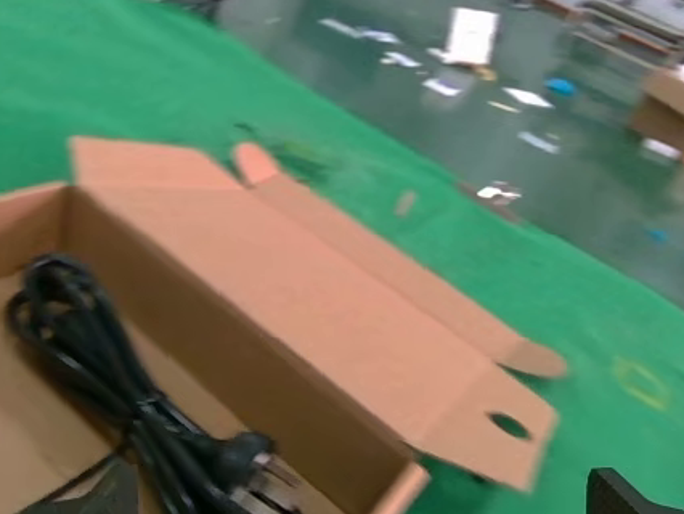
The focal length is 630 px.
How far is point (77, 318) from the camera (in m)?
0.301
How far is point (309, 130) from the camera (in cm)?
64.4
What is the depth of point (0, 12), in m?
0.648
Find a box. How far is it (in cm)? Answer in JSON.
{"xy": [278, 320], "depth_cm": 32.1}
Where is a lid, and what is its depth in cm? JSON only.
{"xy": [421, 378], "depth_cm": 34.3}
